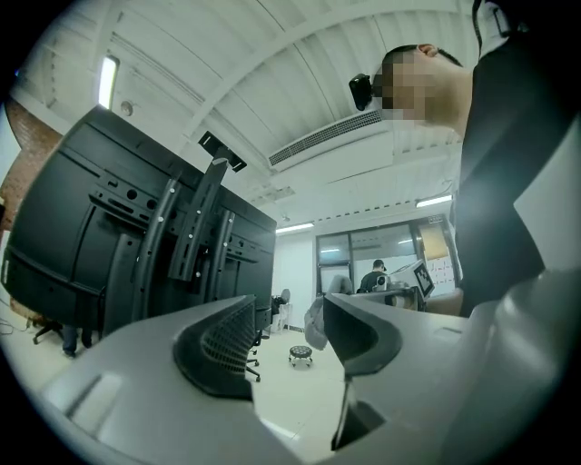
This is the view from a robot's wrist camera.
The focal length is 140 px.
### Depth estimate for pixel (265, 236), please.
86.2 cm

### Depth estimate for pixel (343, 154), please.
140.5 cm

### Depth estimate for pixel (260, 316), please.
64.2 cm

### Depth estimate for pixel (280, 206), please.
309.9 cm

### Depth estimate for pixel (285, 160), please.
155.2 cm

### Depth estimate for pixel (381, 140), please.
114.6 cm

